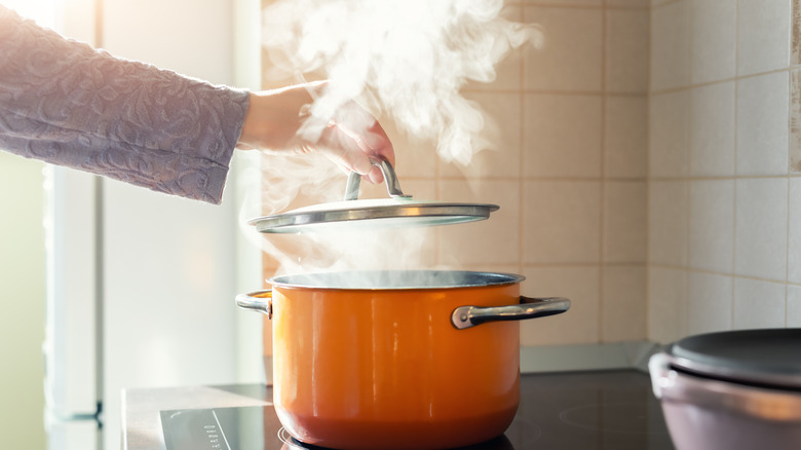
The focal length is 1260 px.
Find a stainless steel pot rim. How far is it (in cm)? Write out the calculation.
Position in the image: (395, 280)
Opposite edges: (268, 280), (525, 278)
Size in pixels = √((525 - 268)² + (280 - 278)²) = 257 px
True size ≈ 23.6 cm
Distance = focal length × true size / size in pixels = 1260 × 23.6 / 257 = 115.7 cm
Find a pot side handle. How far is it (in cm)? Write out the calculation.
Position in the image: (508, 311)
Opposite edges: (451, 320), (569, 303)
Size in pixels = √((569 - 451)² + (320 - 303)²) = 119 px
True size ≈ 9.4 cm
Distance = focal length × true size / size in pixels = 1260 × 9.4 / 119 = 99.5 cm
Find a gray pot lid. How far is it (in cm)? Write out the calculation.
Position in the image: (373, 211)
Opposite edges: (250, 221), (496, 204)
Size in pixels = √((496 - 250)² + (221 - 204)²) = 247 px
True size ≈ 19.8 cm
Distance = focal length × true size / size in pixels = 1260 × 19.8 / 247 = 101.0 cm
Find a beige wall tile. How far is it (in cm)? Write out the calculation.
Position in the image: (763, 124)
Opposite edges: (760, 174), (765, 75)
Size in pixels = √((765 - 760)² + (174 - 75)²) = 99 px
True size ≈ 10.2 cm
Distance = focal length × true size / size in pixels = 1260 × 10.2 / 99 = 129.8 cm
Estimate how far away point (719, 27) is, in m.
1.376
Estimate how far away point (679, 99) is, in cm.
146.0
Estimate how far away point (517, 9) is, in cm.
147.0
